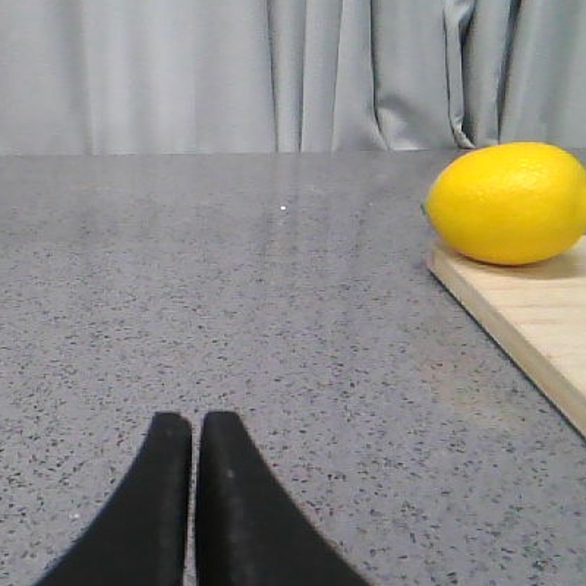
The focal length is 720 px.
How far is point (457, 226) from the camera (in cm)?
39.9
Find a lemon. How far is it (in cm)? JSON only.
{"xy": [510, 202], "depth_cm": 37.6}
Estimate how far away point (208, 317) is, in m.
0.396
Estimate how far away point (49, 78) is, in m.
0.756
